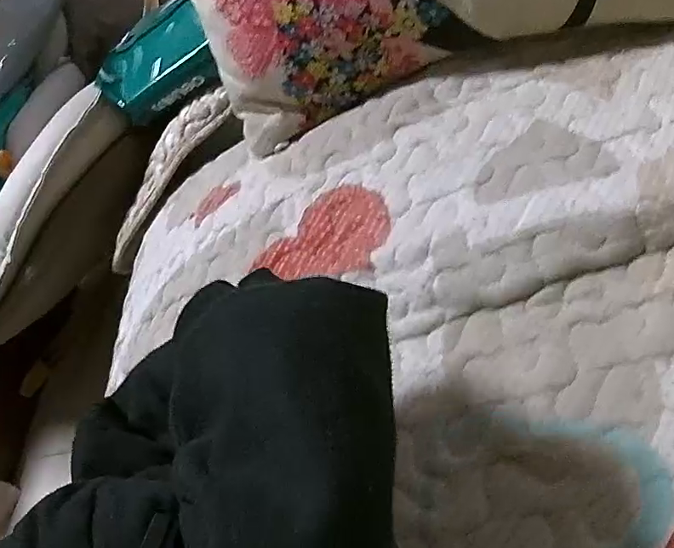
Please tell me the depth of the spot at (317, 54) as seen from the camera.
Answer:
approximately 12 in
Can you tell how far the spot at (491, 265) is from the camera?
Answer:
approximately 8 in
I need the actual distance from the spot at (546, 536) to the spot at (14, 434), not the on-screen one.
Answer:
approximately 47 in
Of the spot at (546, 536) and the spot at (442, 231), is the latter farther from the camera?
Answer:
yes
Next: the spot at (14, 434) or the spot at (321, 257), which is closer to the camera?
Answer:
the spot at (321, 257)
How far are the spot at (442, 231) and the spot at (321, 257) from each other?
Answer:
approximately 3 in
Tell me the distance from the viewpoint to the spot at (140, 206).
Answer:
approximately 17 in
